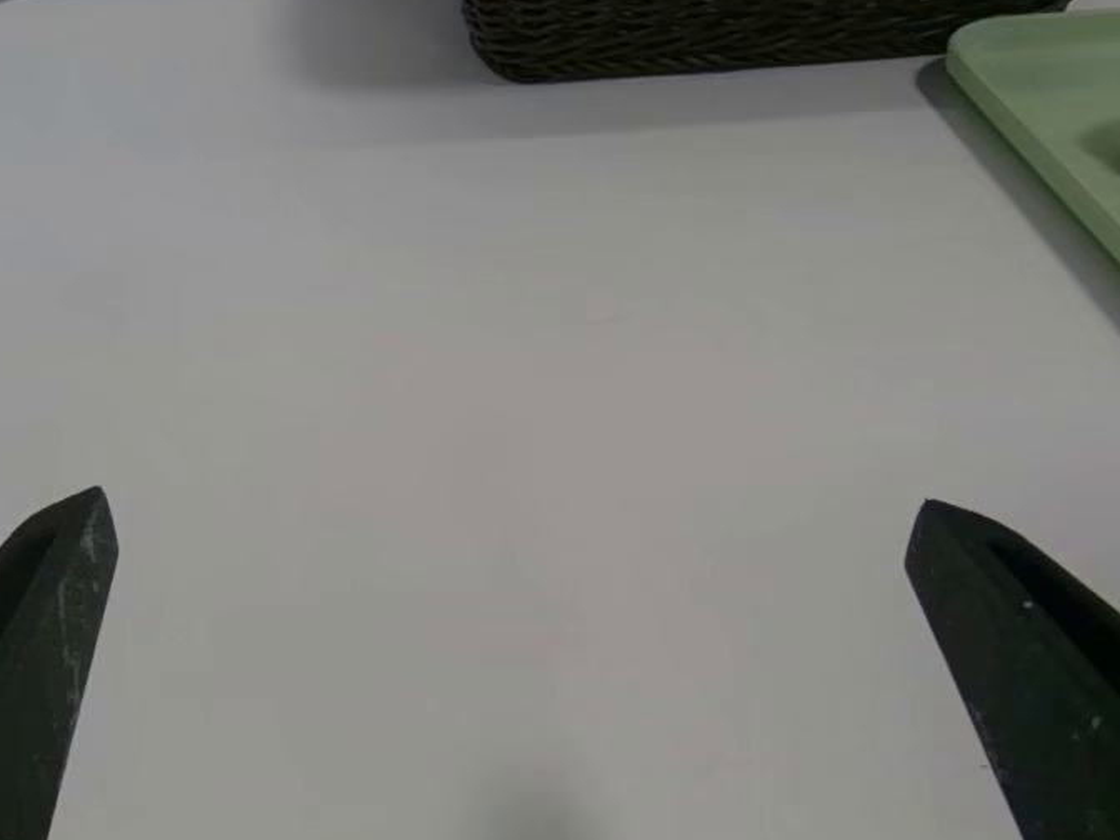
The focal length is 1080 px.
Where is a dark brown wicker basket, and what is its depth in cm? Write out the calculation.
Pixel: (570, 12)
Edges: (465, 16), (989, 16)
Size in the image = 989 − 465 = 524 px
Actual size ≈ 20.6 cm
Distance = focal length × actual size ÷ size in the image = 1080 × 20.6 ÷ 524 = 42.5 cm
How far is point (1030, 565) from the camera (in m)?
0.104
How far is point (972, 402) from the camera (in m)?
0.274
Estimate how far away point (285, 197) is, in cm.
37.9
